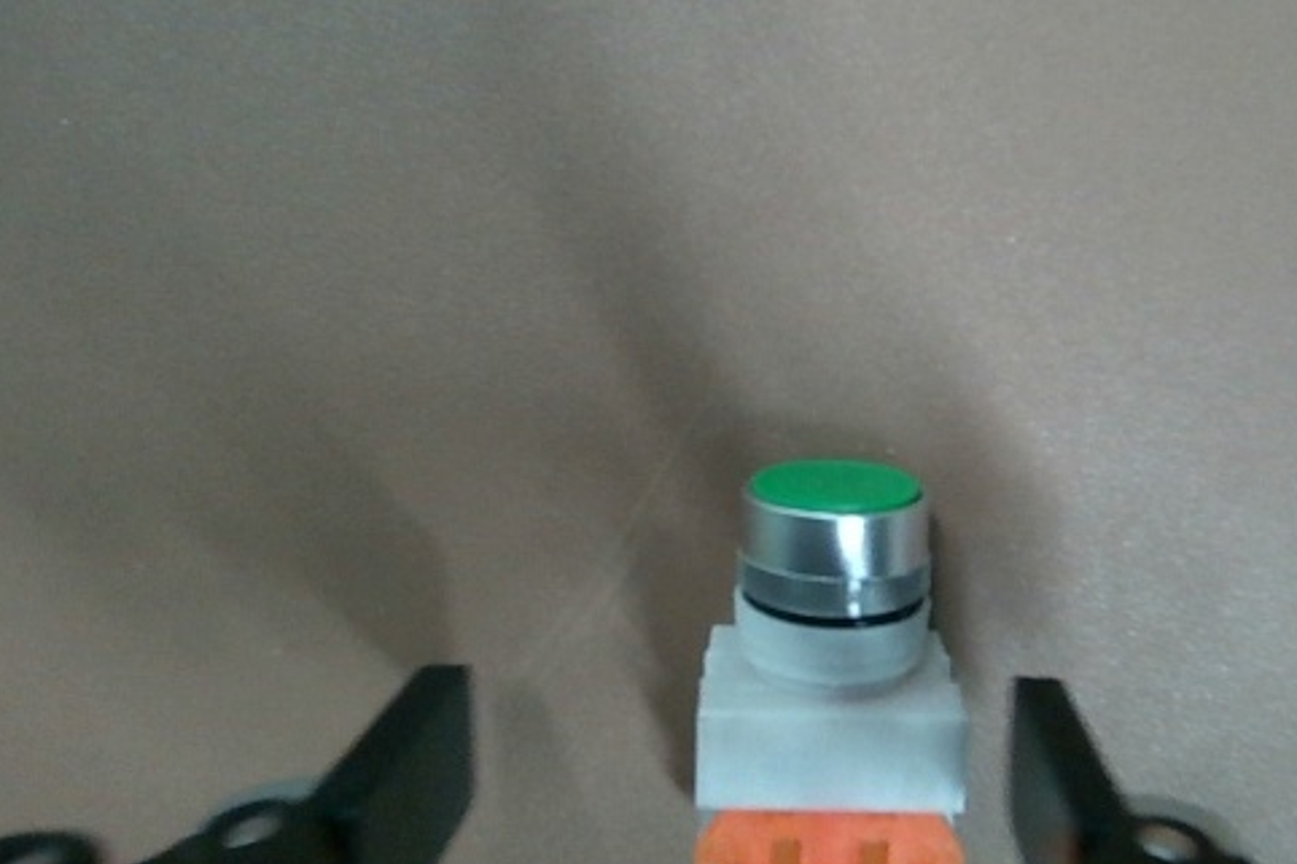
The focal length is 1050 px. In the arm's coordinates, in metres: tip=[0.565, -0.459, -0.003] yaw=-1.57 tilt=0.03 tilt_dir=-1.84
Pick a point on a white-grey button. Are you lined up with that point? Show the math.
White-grey button: pixel (832, 676)
Spot straight below the gripper: (742, 747)
Error right in the picture ~ 0.013 m
Error up in the picture ~ 0.025 m
Picture right, in the arm's axes = (cos(yaw), sin(yaw)) = (cos(-1.57), sin(-1.57)) = (0.001, -1.000)
Picture up, in the arm's axes = (-sin(yaw), cos(yaw)) = (1.000, 0.001)
Move = error right * picture right + error up * picture up = 0.013 * (0.001, -1.000) + 0.025 * (1.000, 0.001) = (0.025, -0.013) m
Goal = tip + move = (0.565, -0.459) + (0.025, -0.013) = (0.590, -0.472) m
Distance to move = sqrt(0.025**2 + (-0.013)**2) = 0.028 m
Lined up (within 0.02 m)? 0.028 >= 0.02, so no
